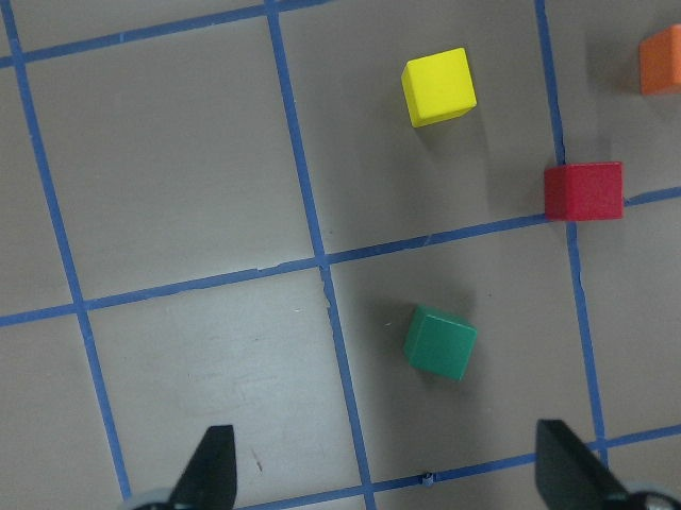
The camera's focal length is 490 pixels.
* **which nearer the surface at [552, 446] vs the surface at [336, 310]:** the surface at [552, 446]
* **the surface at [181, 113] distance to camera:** 18.2 in
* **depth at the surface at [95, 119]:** 18.2 in
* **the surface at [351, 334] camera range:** 19.1 in
